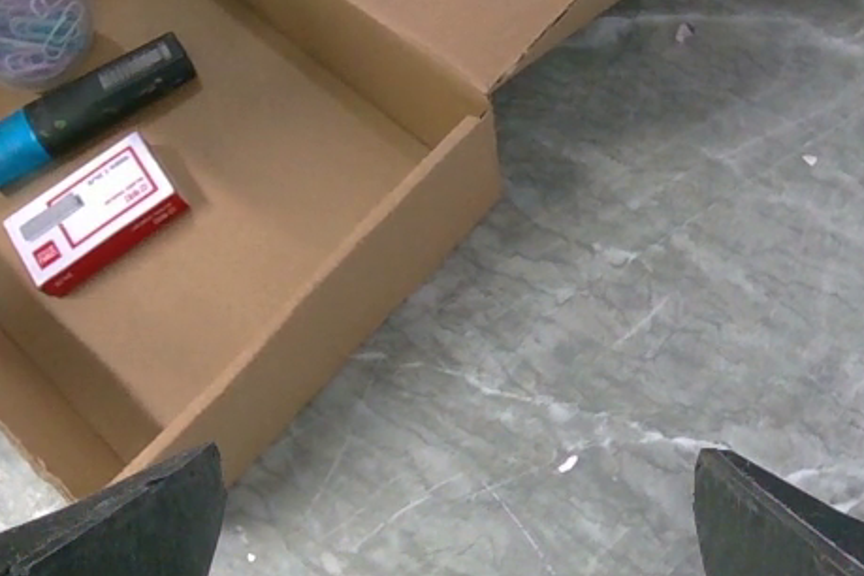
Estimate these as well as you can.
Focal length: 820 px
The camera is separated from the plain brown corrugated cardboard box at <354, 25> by 31 centimetres.
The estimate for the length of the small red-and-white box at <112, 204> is 7 centimetres.
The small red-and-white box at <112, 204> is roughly 4 centimetres across.
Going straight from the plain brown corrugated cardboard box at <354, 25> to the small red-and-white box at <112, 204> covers 12 centimetres.
